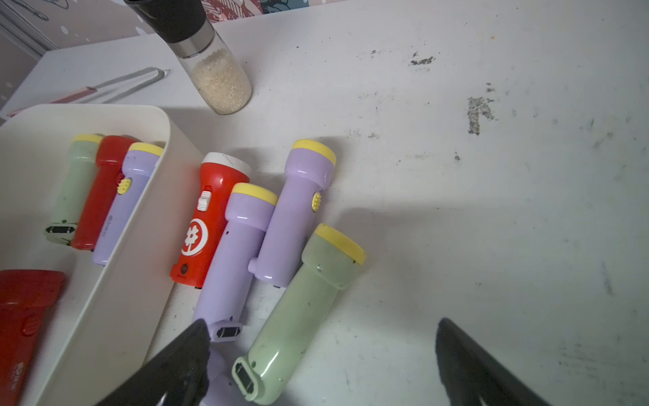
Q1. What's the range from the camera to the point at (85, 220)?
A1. approximately 23.4 cm

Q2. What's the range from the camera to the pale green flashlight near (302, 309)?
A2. approximately 16.0 cm

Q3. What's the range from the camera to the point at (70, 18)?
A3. approximately 47.2 cm

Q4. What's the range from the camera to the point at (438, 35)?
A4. approximately 28.7 cm

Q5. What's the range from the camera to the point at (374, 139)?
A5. approximately 24.6 cm

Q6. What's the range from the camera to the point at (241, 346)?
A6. approximately 19.3 cm

